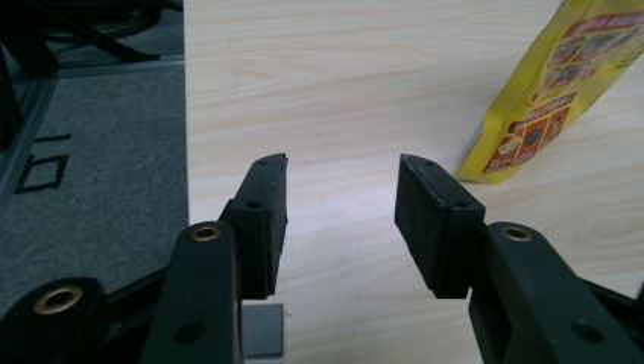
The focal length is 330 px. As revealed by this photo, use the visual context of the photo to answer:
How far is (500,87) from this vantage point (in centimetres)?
24.9

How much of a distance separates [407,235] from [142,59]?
147.5 centimetres

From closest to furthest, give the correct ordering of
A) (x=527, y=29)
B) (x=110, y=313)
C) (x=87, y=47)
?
(x=110, y=313)
(x=527, y=29)
(x=87, y=47)

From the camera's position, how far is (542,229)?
17.7cm

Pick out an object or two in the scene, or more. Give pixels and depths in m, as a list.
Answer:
- yellow pouch (558, 84): 0.148 m

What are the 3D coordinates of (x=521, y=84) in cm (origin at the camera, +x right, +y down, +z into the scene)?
(8.2, -4.0, 13.5)

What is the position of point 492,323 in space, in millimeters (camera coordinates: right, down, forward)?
(36, 30, 69)

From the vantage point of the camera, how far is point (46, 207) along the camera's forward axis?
2.949 ft

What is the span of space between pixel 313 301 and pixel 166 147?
3.373 feet

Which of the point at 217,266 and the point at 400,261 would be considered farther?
the point at 400,261

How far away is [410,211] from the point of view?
101 mm

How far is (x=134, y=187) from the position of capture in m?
0.95

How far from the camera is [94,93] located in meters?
1.17

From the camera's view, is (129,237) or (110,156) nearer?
(129,237)

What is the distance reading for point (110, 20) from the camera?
1.39 metres

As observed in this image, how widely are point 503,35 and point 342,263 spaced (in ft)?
0.88

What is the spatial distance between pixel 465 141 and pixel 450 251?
0.499 feet

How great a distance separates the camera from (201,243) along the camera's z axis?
0.230ft
